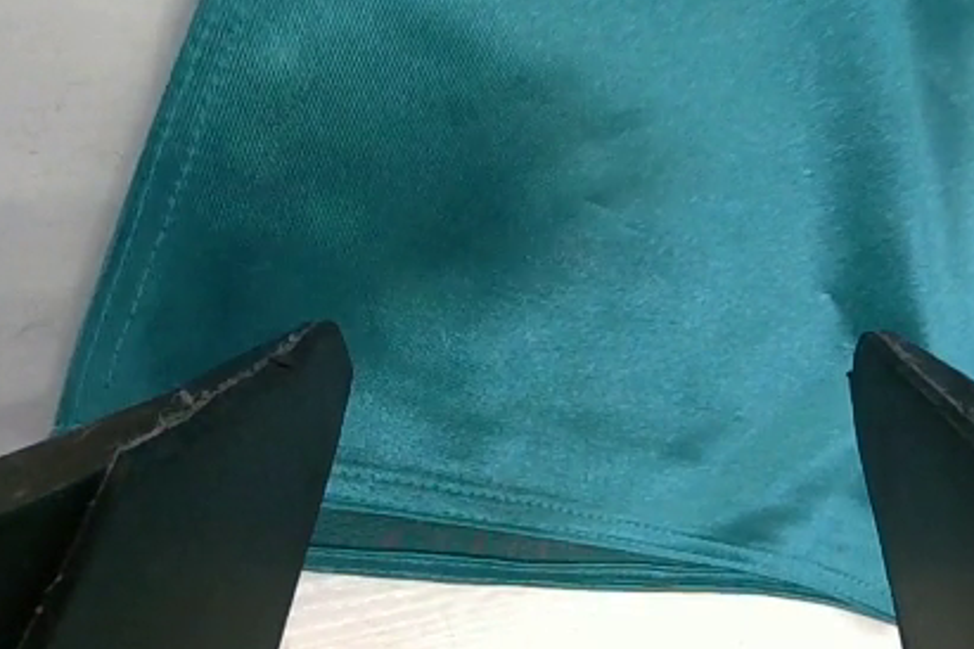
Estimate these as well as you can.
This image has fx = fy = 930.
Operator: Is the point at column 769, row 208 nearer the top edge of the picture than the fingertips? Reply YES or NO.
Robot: YES
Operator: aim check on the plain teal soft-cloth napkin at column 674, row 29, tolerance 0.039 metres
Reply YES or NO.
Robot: YES
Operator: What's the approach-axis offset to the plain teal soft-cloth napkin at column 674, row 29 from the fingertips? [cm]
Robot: 6.0
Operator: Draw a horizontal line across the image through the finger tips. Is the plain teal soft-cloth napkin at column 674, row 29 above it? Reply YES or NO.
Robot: YES
